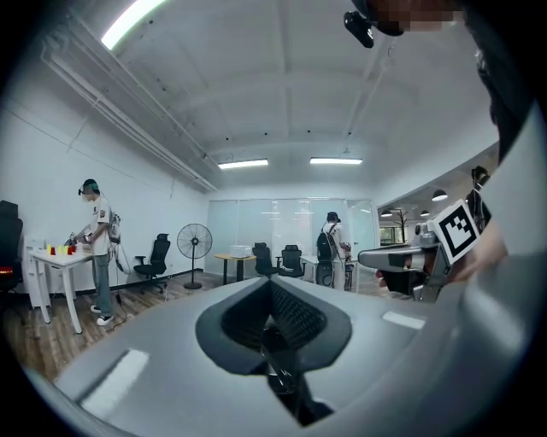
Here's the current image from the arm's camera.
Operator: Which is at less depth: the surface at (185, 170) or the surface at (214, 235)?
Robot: surface at (185, 170)
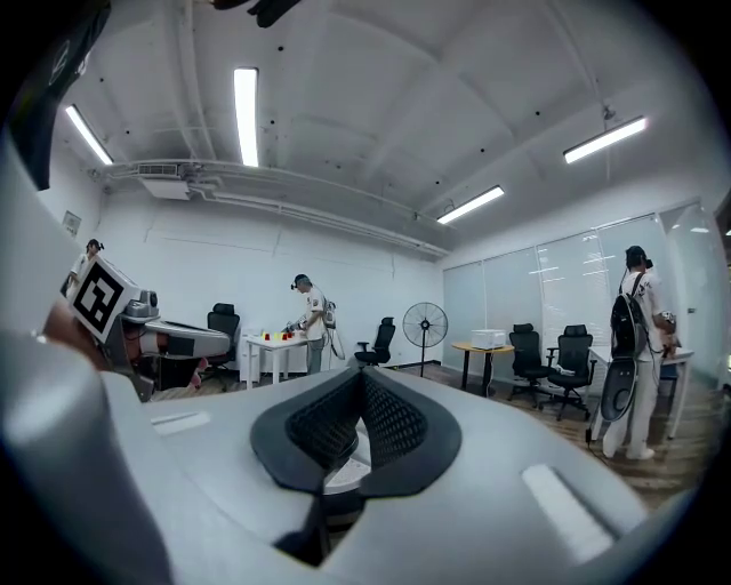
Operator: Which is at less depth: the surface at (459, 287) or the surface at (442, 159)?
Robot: surface at (442, 159)
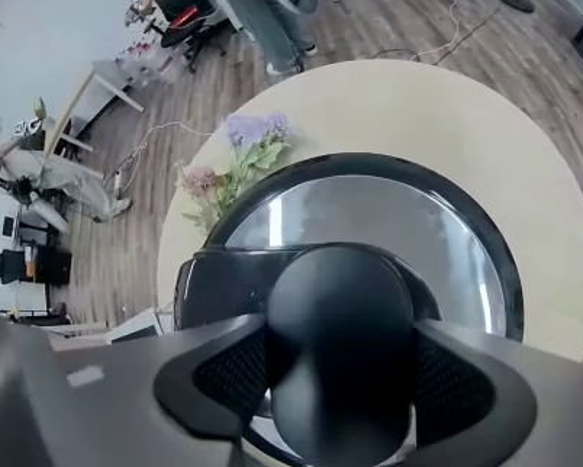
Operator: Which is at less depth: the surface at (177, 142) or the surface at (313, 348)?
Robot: surface at (313, 348)
